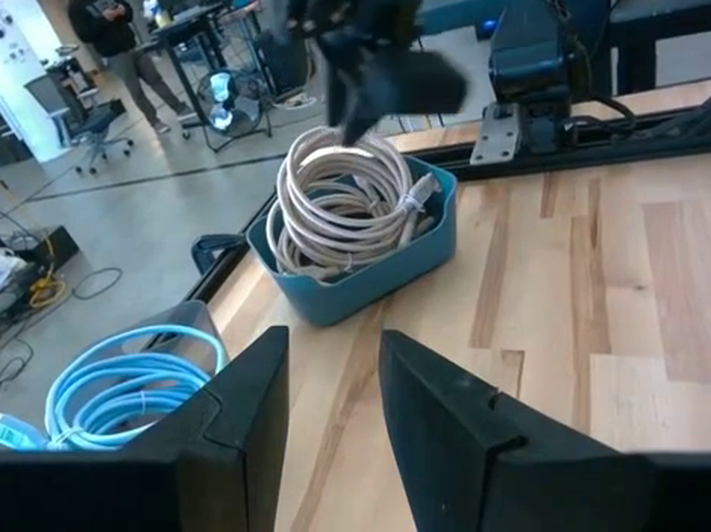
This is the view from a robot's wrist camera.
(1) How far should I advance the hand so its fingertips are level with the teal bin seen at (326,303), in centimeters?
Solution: 32.7
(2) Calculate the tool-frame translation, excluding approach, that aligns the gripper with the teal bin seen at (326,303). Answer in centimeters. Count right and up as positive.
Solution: 2.4, -13.9
